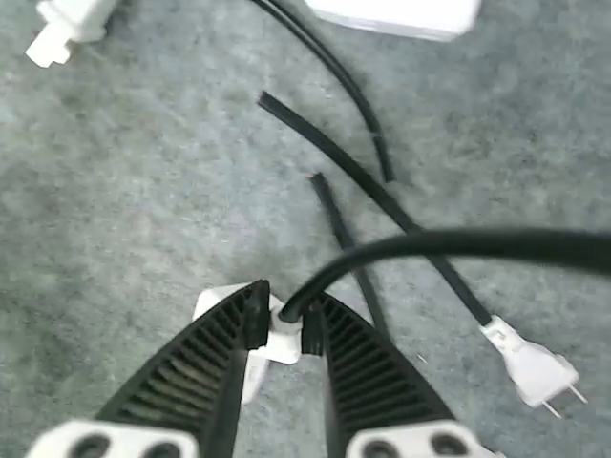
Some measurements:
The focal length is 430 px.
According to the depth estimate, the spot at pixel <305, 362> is 0.199 m from the camera.
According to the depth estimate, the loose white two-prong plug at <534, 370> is 0.179 m from the camera.
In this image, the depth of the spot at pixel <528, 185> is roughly 0.167 m.
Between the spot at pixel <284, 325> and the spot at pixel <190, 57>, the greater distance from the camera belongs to the spot at pixel <190, 57>.
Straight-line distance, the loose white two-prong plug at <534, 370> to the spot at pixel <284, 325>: 0.117 m.
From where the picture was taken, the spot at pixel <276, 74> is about 0.162 m away.
